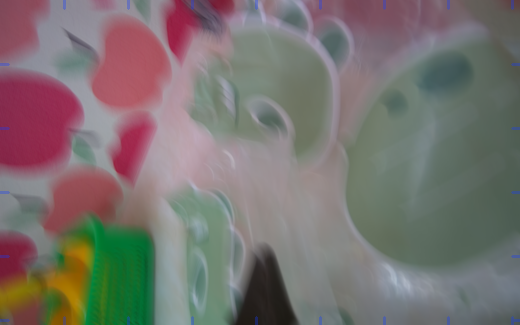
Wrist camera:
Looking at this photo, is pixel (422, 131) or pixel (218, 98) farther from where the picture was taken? Pixel (218, 98)
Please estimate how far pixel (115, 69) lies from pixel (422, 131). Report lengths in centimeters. 52.1 cm
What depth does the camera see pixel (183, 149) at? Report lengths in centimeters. 35.1 cm
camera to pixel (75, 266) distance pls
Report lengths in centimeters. 30.3 cm
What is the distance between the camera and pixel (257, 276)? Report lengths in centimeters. 7.4 cm
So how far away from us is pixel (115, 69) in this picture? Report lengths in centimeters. 39.1 cm
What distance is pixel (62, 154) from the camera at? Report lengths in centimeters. 40.0 cm
